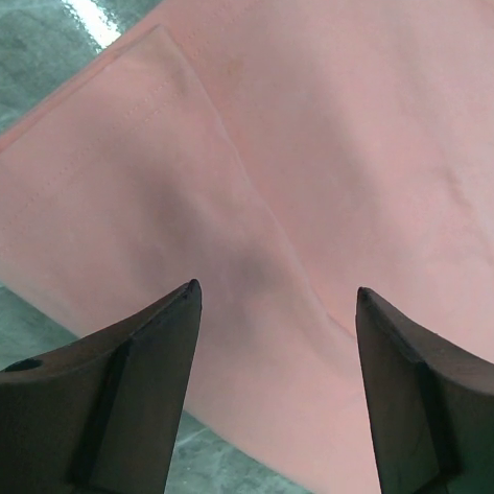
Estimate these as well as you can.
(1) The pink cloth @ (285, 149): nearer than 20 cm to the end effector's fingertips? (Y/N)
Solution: Y
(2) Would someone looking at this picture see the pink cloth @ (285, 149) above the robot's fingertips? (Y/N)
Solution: Y
